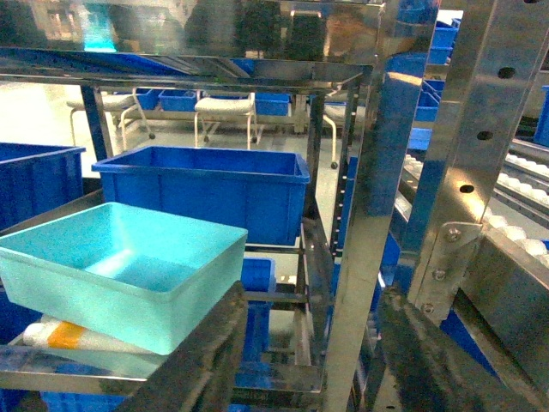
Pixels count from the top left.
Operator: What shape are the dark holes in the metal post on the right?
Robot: The holes are round.
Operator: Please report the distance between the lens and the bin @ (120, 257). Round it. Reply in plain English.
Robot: The depth is 70 centimetres.
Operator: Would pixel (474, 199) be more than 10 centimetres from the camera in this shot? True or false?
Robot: True
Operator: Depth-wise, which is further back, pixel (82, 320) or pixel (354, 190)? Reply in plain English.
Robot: Pixel (82, 320) is further away.
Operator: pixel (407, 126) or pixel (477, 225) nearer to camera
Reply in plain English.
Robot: Pixel (407, 126) sits closer.
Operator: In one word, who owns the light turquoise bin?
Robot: Unknown
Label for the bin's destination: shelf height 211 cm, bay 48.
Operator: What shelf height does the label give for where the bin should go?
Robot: The label gives a shelf height of 211 cm.
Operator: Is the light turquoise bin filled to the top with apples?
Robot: No, it isn't.
